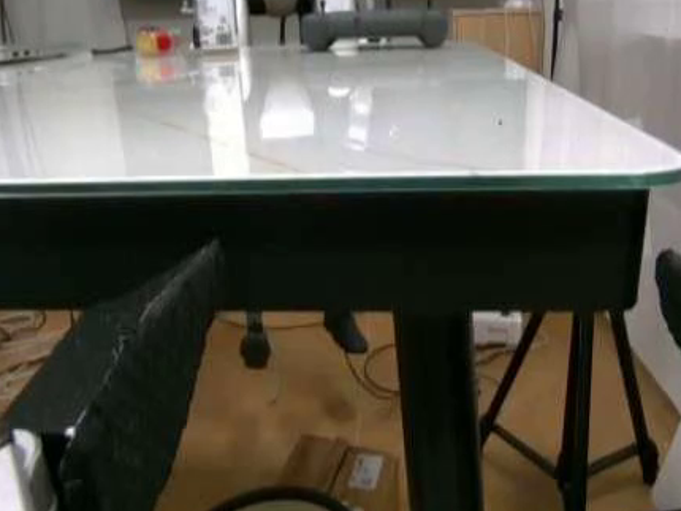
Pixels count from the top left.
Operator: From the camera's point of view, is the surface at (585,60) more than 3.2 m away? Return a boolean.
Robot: false
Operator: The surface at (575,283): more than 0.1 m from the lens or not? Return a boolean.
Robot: true
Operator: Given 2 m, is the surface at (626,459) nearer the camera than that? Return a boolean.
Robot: true
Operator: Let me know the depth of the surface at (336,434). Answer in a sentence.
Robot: It's 1.40 m away.
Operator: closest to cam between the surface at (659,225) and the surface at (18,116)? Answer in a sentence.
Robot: The closer one is the surface at (18,116).
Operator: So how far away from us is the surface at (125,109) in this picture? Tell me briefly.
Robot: Somewhere near 0.36 m.
